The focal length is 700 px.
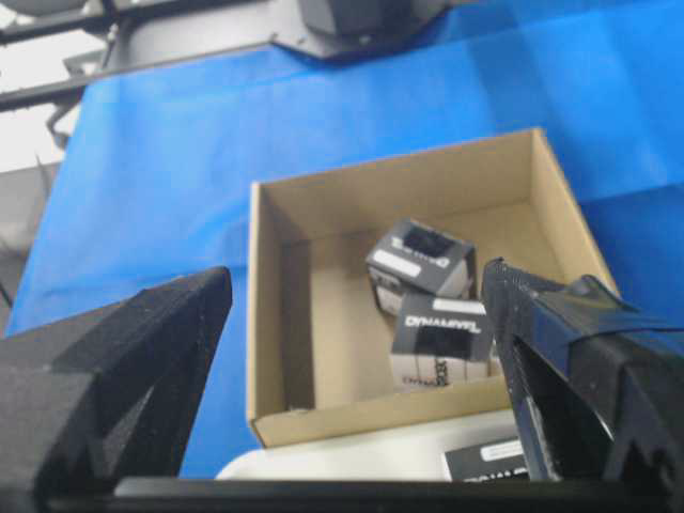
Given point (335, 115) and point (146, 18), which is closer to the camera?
point (335, 115)

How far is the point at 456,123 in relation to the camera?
63.1 centimetres

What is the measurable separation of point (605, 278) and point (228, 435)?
257mm

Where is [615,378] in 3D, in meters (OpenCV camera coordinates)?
(0.037, 0.015, 0.094)

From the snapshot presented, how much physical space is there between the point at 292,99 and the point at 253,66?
0.087 meters

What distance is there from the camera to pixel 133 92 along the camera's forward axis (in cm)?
76.8

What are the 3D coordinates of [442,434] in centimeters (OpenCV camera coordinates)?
(5.8, 9.3, 38.6)

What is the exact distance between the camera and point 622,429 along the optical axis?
0.304ft

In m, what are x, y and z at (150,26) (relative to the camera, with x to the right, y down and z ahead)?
(-0.241, -0.307, 0.886)

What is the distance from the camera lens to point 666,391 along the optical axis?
8.6 centimetres

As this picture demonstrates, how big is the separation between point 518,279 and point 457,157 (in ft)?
1.286

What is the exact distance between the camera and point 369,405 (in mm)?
379

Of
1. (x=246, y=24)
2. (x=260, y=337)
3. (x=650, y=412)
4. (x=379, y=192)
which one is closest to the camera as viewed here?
(x=650, y=412)

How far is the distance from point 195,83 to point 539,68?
361 millimetres

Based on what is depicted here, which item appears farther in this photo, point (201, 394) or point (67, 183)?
point (67, 183)

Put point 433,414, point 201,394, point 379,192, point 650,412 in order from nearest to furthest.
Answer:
point 650,412
point 201,394
point 433,414
point 379,192

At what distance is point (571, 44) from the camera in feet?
2.227

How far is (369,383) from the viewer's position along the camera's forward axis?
18.28 inches

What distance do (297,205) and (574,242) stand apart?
207mm

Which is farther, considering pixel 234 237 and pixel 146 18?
pixel 146 18

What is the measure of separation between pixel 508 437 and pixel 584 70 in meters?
0.410

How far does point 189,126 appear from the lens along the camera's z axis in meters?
0.706

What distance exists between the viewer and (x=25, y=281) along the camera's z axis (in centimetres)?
59.4
